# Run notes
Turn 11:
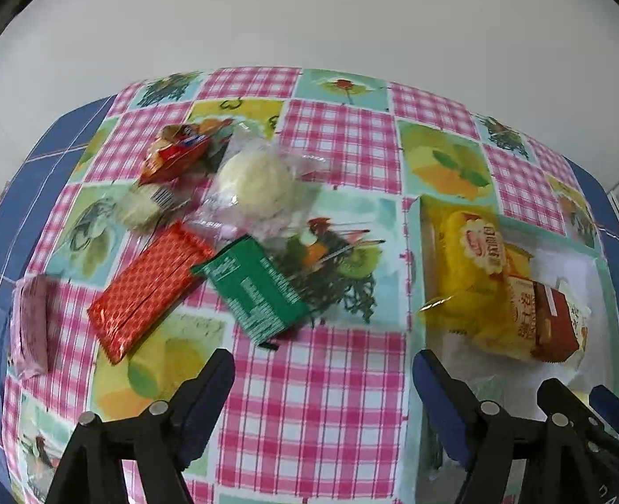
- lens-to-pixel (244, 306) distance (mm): 161
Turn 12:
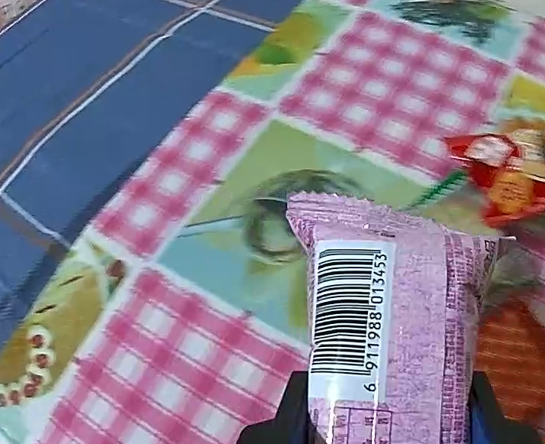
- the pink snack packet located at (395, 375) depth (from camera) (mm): 95
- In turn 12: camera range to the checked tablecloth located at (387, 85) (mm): 298
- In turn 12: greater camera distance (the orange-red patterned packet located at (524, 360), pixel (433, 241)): orange-red patterned packet located at (524, 360)
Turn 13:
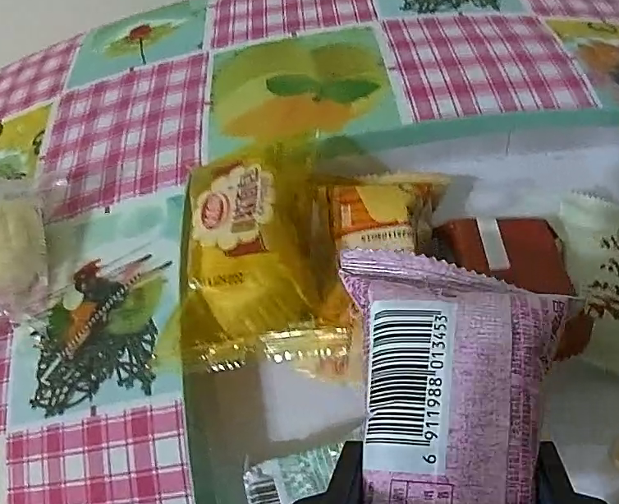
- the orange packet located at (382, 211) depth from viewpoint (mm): 202
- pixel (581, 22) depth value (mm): 332
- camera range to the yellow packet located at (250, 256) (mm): 171
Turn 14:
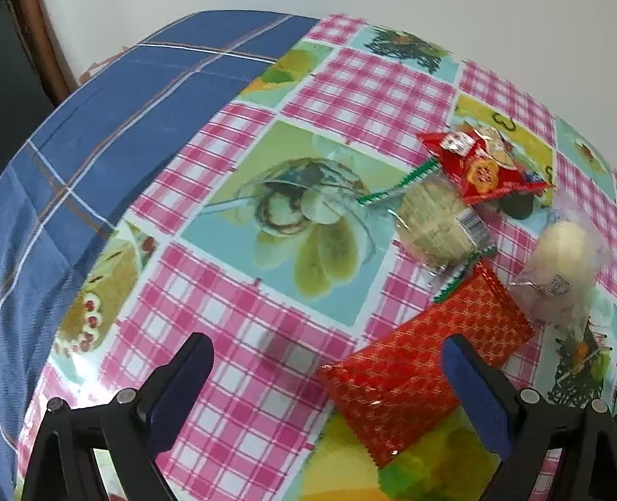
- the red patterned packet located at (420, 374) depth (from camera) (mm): 123
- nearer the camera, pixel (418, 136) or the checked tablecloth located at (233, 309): checked tablecloth located at (233, 309)
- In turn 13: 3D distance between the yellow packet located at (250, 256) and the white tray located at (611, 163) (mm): 212
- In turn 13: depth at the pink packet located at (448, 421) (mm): 95
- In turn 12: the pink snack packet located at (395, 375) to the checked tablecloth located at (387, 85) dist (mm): 244
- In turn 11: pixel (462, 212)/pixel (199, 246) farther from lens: pixel (199, 246)
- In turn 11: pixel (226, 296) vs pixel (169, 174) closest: pixel (226, 296)
